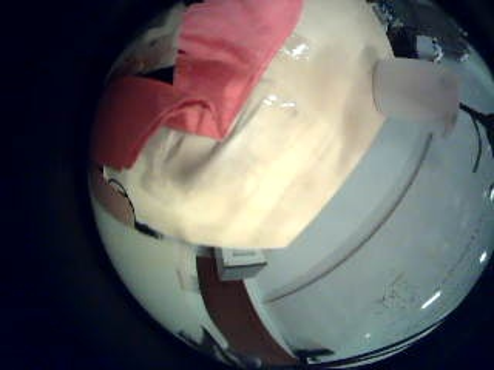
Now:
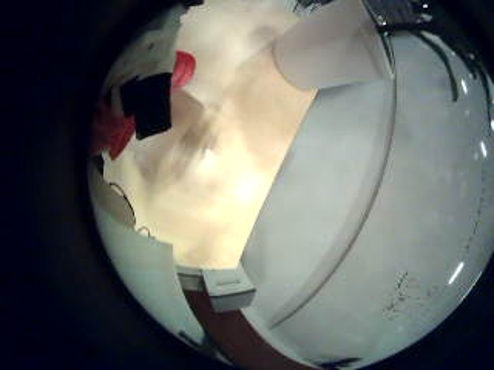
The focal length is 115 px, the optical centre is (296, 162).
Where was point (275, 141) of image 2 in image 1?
[355, 154]
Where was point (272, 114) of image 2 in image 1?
[360, 134]
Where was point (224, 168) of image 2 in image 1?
[321, 173]
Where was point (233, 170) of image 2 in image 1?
[325, 174]
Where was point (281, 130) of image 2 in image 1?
[360, 146]
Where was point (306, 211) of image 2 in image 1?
[334, 204]
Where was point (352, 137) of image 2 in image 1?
[390, 149]
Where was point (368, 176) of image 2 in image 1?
[395, 188]
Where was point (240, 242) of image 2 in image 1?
[300, 227]
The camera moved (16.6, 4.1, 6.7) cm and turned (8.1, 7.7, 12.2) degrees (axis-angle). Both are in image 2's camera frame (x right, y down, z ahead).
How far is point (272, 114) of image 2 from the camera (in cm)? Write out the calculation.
In image 1: (360, 134)
Lens distortion: too large to triangulate
Depth by eye ≈ 23.8 cm
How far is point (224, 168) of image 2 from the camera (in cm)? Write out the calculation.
In image 1: (321, 173)
Lens distortion: too large to triangulate
Depth by eye ≈ 19.9 cm
